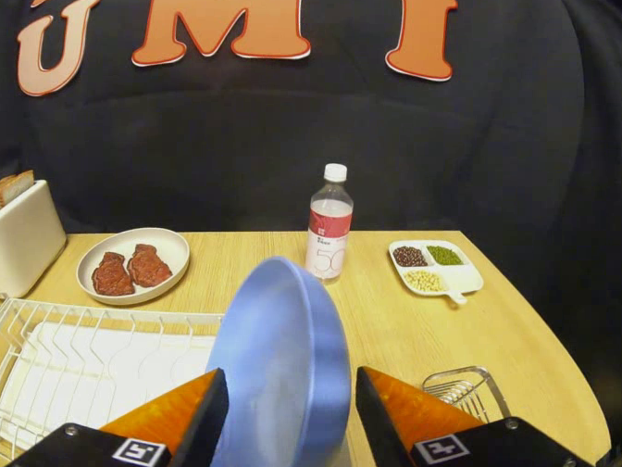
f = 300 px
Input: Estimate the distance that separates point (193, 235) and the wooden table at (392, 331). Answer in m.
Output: 0.414 m
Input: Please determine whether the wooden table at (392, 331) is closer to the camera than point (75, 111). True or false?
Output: true
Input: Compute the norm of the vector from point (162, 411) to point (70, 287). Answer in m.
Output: 0.425 m
